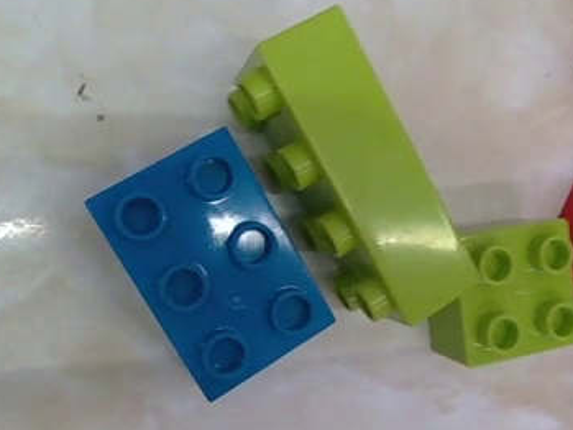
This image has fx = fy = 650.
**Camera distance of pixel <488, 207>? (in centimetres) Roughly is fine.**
17 centimetres

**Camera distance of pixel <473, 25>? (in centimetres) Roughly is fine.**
17 centimetres

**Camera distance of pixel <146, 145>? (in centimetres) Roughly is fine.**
15 centimetres

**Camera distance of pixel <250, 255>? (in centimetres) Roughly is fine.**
13 centimetres

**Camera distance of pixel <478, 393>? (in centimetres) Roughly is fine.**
17 centimetres

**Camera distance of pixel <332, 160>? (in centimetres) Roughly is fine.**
13 centimetres

